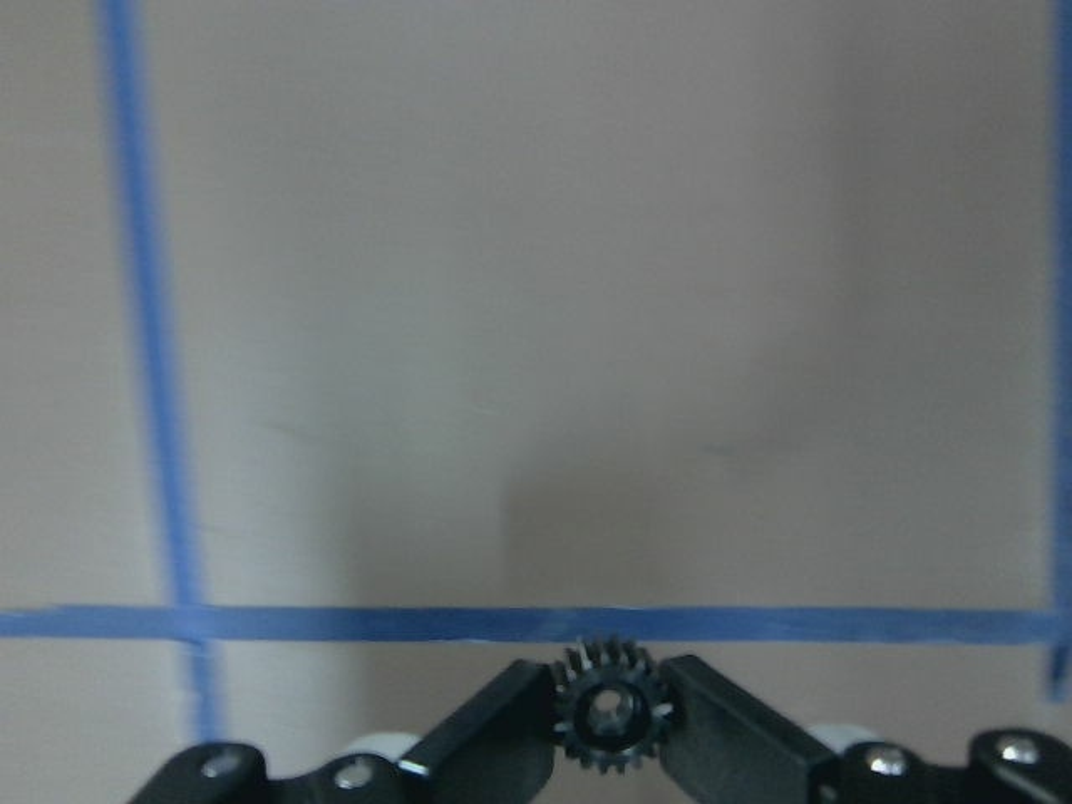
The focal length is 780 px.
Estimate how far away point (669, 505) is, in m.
0.198
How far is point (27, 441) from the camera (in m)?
0.204
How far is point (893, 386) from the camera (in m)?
0.195
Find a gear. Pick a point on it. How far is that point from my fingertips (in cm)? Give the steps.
Where the fingertips would meet: at (600, 683), depth ~ 16.0 cm
Gear: at (612, 707), depth ~ 13.1 cm
Forward = object depth - fingertip depth = 13.1 - 16.0 = -2.9 cm
Right of the fingertips ~ 0.0 cm
Down from the fingertips ~ -0.6 cm
Total distance = sqrt(forward**2 + right**2 + down**2) = sqrt((-2.9)**2 + 0.0**2 + (-0.6)**2) = 3.0 cm
